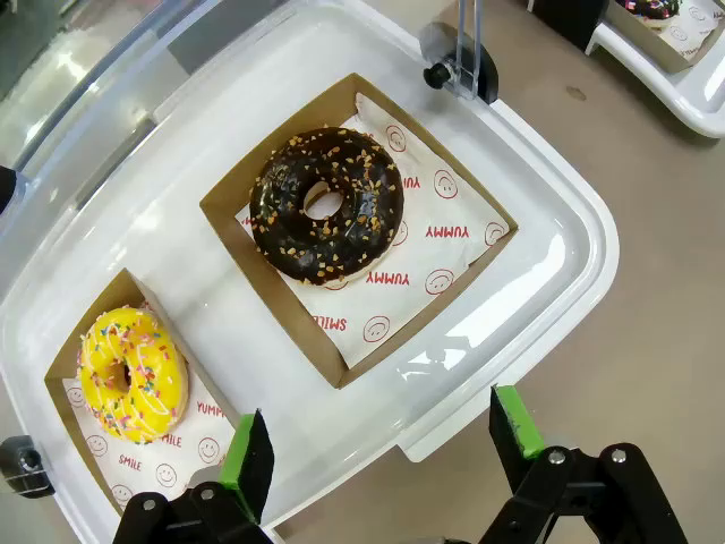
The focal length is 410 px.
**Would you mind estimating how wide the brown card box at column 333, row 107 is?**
The brown card box at column 333, row 107 measures 13 centimetres across.

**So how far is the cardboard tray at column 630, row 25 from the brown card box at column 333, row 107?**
The estimated distance from the brown card box at column 333, row 107 to the cardboard tray at column 630, row 25 is 24 centimetres.

